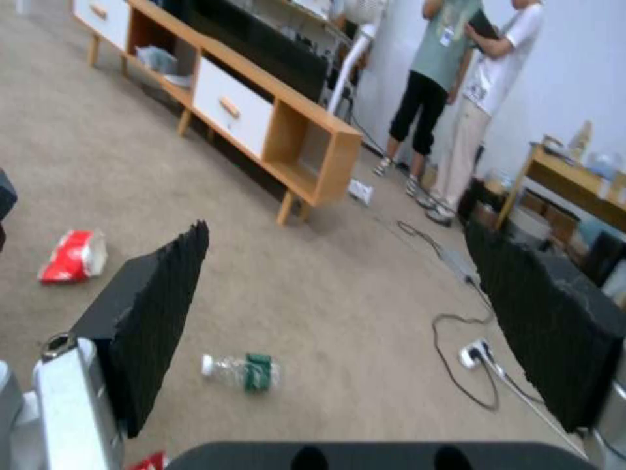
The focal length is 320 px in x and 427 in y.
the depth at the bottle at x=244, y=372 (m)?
The bottle at x=244, y=372 sits about 0.700 metres away.
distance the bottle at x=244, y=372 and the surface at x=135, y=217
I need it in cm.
It comes to 57.9 centimetres.
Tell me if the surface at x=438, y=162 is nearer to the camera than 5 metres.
yes
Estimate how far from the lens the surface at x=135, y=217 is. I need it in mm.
Approximately 1002 millimetres.
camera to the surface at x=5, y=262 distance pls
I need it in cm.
About 69.0 centimetres.
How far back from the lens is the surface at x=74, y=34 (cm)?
It's 214.8 centimetres away.
